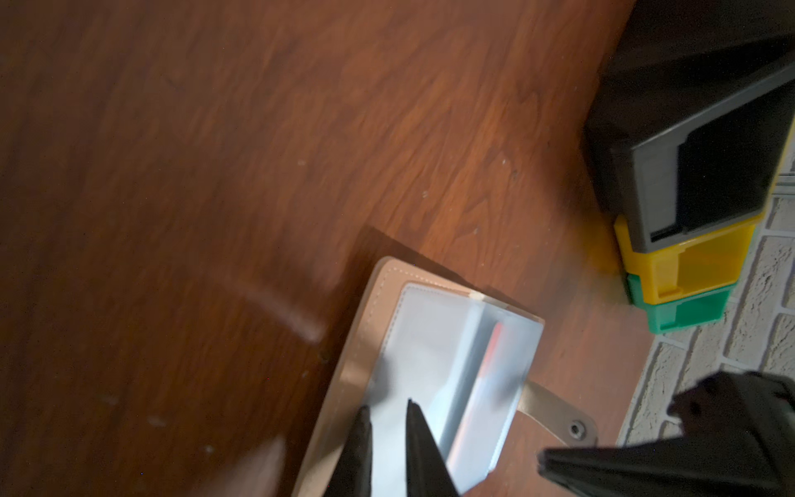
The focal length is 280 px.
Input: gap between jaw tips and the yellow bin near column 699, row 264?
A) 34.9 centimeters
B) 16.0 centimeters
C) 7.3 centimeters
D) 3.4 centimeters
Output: A
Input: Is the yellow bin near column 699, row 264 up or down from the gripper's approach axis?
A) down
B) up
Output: A
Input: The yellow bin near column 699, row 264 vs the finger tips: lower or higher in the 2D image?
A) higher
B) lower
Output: A
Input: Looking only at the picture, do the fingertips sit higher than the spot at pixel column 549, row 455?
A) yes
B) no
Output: A
